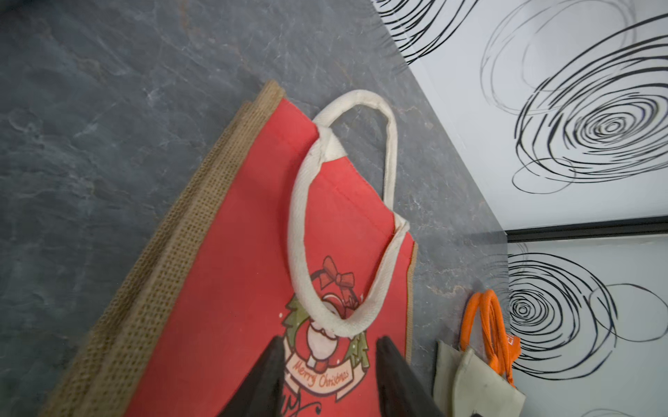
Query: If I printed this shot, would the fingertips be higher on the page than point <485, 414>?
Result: Yes.
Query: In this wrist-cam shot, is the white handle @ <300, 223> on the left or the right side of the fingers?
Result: Confirmed: left.
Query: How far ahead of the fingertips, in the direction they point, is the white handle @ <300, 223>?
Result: That'd be 0.091 metres.
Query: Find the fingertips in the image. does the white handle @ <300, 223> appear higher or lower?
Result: The white handle @ <300, 223> is higher in the image.
